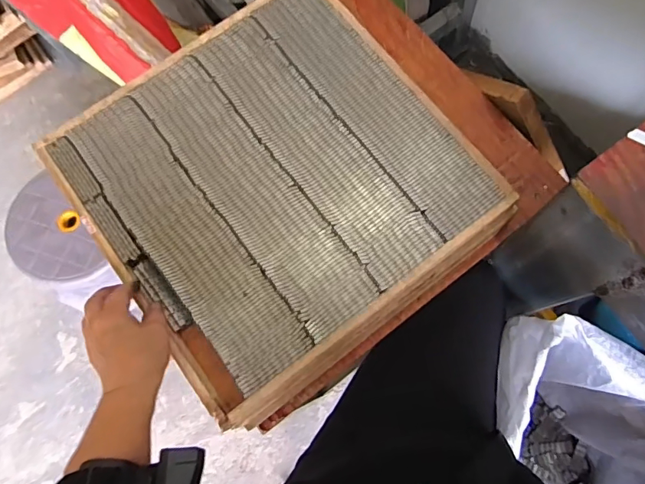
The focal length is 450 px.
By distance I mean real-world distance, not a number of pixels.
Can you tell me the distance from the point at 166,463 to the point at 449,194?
0.374 metres

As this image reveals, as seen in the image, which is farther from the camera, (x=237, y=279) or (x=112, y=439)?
(x=237, y=279)

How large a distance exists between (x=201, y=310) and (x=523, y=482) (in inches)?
14.32

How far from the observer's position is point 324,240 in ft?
1.632

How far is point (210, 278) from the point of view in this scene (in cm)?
50.4

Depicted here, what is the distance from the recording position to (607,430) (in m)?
0.723

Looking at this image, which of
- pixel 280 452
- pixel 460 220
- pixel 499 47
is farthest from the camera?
pixel 499 47

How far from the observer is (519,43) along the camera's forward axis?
3.519 ft

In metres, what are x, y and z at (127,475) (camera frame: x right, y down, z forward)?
(-0.147, 0.179, 0.356)

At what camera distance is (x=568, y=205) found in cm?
37.2

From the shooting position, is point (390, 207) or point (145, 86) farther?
point (145, 86)

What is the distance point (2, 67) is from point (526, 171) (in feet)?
4.333

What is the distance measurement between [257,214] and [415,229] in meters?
0.178

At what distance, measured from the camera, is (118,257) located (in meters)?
0.522

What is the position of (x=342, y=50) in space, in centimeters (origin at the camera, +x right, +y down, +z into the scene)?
(2.7, -23.2, 55.8)

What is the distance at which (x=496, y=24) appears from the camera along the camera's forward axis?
1.102 m

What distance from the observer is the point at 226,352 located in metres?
0.478

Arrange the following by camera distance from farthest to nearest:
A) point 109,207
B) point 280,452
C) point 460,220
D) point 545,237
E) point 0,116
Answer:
point 0,116 > point 280,452 > point 109,207 > point 460,220 > point 545,237

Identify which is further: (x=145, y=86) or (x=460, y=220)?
(x=145, y=86)

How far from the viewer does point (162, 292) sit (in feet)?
1.690

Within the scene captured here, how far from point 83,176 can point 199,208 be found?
142 millimetres

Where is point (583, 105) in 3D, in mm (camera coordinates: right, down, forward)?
(603, -316, 987)

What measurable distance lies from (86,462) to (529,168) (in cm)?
56.8
